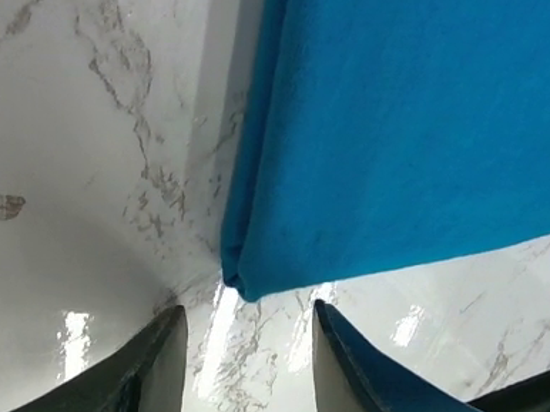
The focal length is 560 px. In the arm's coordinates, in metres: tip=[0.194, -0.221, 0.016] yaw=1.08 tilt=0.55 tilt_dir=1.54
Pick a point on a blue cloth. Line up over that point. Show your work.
Blue cloth: pixel (476, 80)
Going straight down, the gripper lands at: (227, 297)
Gap right in the image: about 0.071 m
Gap up in the image: about 0.052 m
Image right, in the arm's axes = (cos(yaw), sin(yaw)) = (cos(1.08), sin(1.08)) = (0.471, 0.882)
Image up, in the arm's axes = (-sin(yaw), cos(yaw)) = (-0.882, 0.471)
Move = gap right * image right + gap up * image up = 0.071 * (0.471, 0.882) + 0.052 * (-0.882, 0.471) = (-0.012, 0.087) m
Target = tip + move = (0.194, -0.221) + (-0.012, 0.087) = (0.182, -0.134) m
Distance to move = sqrt((-0.012)^2 + 0.087^2) = 0.088 m
Lined up to begin with (within 0.02 m)? 0.088 >= 0.02, so no
